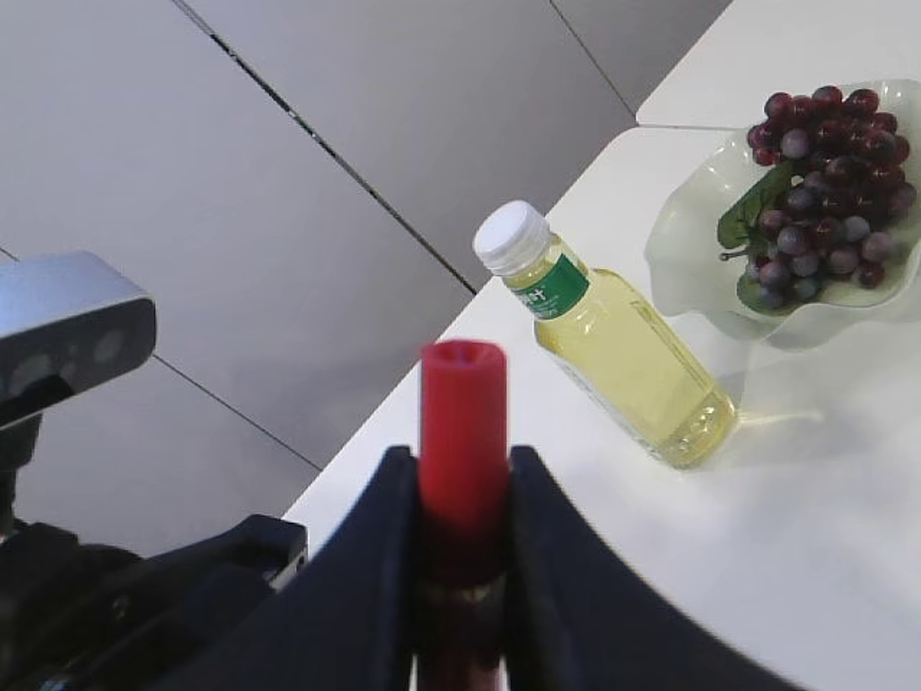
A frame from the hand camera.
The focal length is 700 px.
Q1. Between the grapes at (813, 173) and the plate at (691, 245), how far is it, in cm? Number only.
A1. 10.1

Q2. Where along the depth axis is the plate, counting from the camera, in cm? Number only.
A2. 54.1

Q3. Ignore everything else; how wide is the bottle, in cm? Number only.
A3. 6.2

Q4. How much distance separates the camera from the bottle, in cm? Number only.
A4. 40.8

